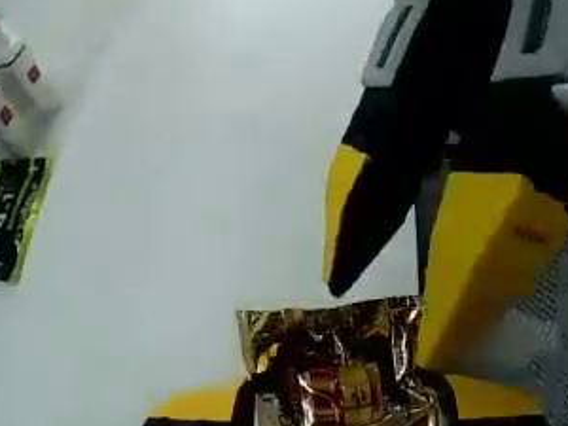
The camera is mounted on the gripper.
Input: From this vantage point, how far off is the surface at (x=12, y=131)? (in cm) Digits only.
Output: 29.9
Input: How much distance separates the camera from the white table at (x=190, y=137)? (in cm) Digits only.
Output: 30.9
Input: Distance of the surface at (x=277, y=404) from the lens? (in cm) Digits only.
Output: 11.3
Input: Assess if the surface at (x=368, y=326) is at a larger distance from the camera than the surface at (x=214, y=425). True or false?
Output: True.
Input: So which is further, the surface at (x=472, y=400) or the surface at (x=430, y=4)?
Output: surface at (x=430, y=4)
